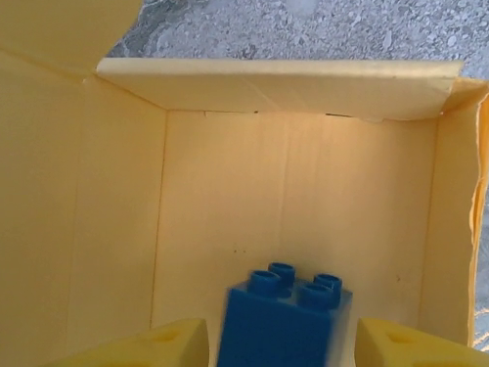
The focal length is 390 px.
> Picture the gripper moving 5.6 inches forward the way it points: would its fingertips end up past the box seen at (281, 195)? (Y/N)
Y.
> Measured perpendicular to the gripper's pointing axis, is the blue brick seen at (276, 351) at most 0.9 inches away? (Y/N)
Y.
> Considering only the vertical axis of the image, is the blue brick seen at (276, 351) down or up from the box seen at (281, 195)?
down
